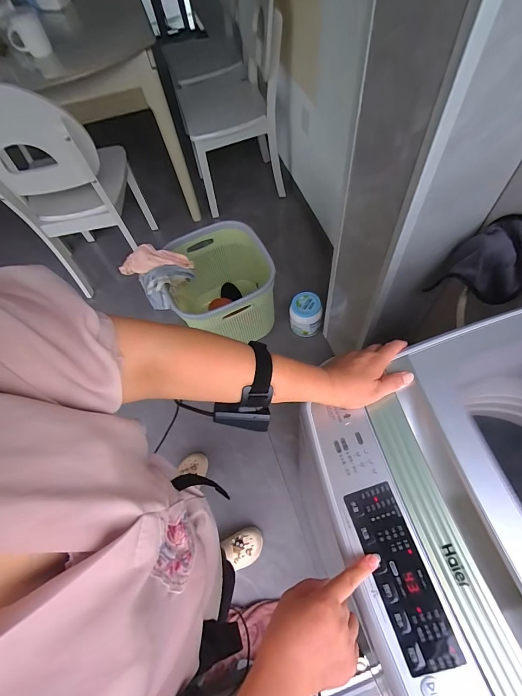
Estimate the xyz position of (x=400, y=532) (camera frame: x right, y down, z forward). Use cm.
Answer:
(15.5, 20.6, 33.3)

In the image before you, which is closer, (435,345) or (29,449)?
(29,449)

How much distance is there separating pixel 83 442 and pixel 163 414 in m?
1.34

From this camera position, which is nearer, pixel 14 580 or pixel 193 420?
pixel 14 580

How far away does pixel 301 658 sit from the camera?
259 millimetres

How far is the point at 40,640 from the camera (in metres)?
0.16

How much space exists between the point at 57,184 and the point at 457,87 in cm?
137.0

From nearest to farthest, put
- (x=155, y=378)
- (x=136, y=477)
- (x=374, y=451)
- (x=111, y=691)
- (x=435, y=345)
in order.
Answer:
1. (x=111, y=691)
2. (x=136, y=477)
3. (x=155, y=378)
4. (x=374, y=451)
5. (x=435, y=345)

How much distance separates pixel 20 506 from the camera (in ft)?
0.57

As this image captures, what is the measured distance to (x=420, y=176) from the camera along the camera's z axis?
58.0 centimetres

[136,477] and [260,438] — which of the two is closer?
[136,477]

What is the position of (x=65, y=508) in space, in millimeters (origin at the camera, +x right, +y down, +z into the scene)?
(-114, 95, 188)

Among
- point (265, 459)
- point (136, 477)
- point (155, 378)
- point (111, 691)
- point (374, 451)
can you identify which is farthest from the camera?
point (265, 459)

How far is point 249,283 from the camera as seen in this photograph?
1575 millimetres

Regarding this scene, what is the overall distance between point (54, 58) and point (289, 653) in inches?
74.28

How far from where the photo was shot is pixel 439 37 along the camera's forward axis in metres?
0.48

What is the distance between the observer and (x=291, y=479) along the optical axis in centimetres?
116.4

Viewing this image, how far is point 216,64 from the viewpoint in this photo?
63.63 inches

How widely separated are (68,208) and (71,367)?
1.43 meters

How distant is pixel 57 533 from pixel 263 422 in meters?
0.24

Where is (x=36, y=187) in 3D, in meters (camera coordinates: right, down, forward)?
(-0.851, -0.598, 1.351)

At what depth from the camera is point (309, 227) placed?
1585mm

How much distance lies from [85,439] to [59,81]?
1.60 m
